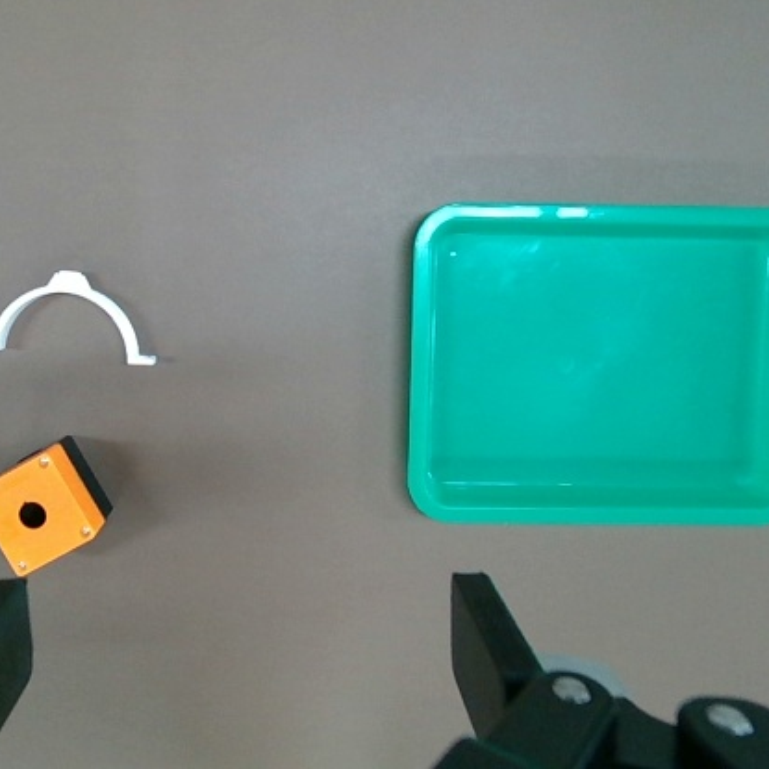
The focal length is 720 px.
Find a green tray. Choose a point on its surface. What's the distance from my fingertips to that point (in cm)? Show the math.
Where the fingertips would meet: pixel (240, 588), depth ≈ 16.4 cm
Green tray: pixel (614, 356), depth ≈ 61.0 cm
Forward = object depth − fingertip depth = 61.0 − 16.4 = 44.6 cm
Right of the fingertips ≈ 29.0 cm
Down from the fingertips ≈ -3.4 cm
Total distance = √(forward² + right² + down²) = √(44.6² + 29.0² + (-3.4)²) = 53.3 cm
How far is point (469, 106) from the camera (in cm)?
59.3
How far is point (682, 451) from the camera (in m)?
0.617
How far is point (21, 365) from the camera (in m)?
0.612
